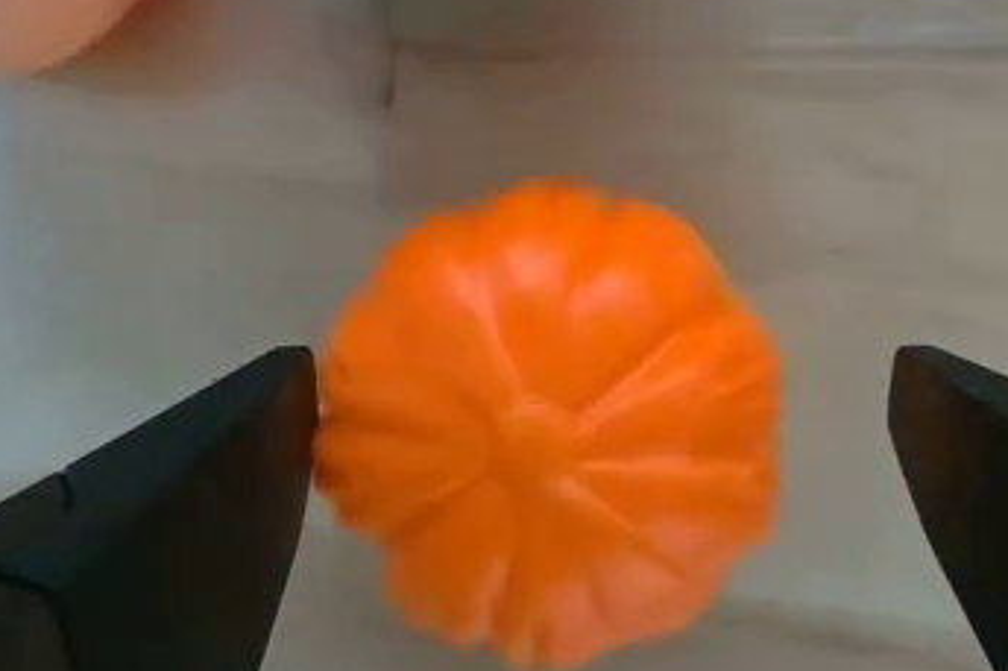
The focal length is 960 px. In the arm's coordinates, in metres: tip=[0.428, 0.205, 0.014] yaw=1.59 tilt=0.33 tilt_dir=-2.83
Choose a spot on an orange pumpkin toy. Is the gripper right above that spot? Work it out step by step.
Orange pumpkin toy: pixel (546, 420)
Spot straight below the gripper: (634, 390)
Gap right in the image ≈ -0.009 m
Gap up in the image ≈ 0.000 m
Image right, in the arm's axes = (cos(yaw), sin(yaw)) = (cos(1.59), sin(1.59)) = (-0.019, 1.000)
Image up, in the arm's axes = (-sin(yaw), cos(yaw)) = (-1.000, -0.019)
Move = gap right × image right + gap up × image up = -0.009 × (-0.019, 1.000) + 0.000 × (-1.000, -0.019) = (0.000, -0.009) m
New position = tip + move = (0.428, 0.205) + (0.000, -0.009) = (0.428, 0.196) m
Length of the move = √(0.000² + (-0.009)²) = 0.009 m
Lined up (within 0.02 m)? 0.009 < 0.02, so yes
